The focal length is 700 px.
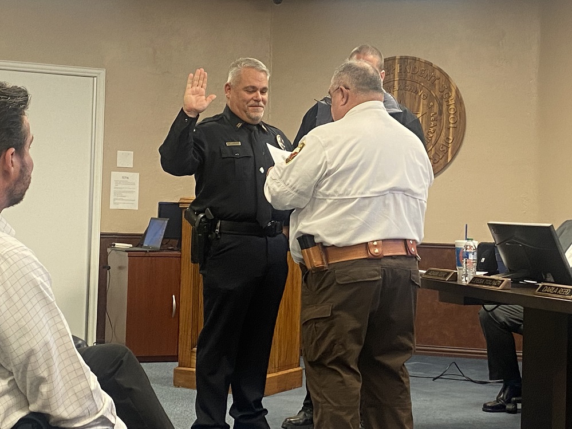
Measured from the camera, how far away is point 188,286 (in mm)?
4117

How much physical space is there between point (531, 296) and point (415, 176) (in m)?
0.57

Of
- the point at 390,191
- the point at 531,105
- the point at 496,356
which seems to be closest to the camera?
the point at 390,191

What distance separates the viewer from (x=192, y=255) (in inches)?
116

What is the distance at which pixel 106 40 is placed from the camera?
5273 mm

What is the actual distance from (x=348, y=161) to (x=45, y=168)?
3495 mm

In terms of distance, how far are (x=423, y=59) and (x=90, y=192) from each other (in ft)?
8.79

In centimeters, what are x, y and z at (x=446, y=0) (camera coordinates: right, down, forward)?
(120, -159, 521)

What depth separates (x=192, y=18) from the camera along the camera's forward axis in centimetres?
545

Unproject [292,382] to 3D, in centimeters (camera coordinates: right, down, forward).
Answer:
(4, 99, 412)

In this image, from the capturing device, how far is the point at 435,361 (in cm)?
499

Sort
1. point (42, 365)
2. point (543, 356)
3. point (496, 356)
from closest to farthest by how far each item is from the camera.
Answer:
point (42, 365), point (543, 356), point (496, 356)

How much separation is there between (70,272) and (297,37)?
8.17ft

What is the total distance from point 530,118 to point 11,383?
454 cm

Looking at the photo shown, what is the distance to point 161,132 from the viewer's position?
5355mm

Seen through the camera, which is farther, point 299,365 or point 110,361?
point 299,365

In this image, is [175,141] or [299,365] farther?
[299,365]

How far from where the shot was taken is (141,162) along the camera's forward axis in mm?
5312

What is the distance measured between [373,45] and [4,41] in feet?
8.86

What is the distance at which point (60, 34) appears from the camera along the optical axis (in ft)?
17.0

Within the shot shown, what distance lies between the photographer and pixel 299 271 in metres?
4.13

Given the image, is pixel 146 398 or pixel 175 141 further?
pixel 175 141

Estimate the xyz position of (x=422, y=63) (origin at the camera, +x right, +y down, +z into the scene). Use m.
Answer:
(1.01, -1.12, 5.21)
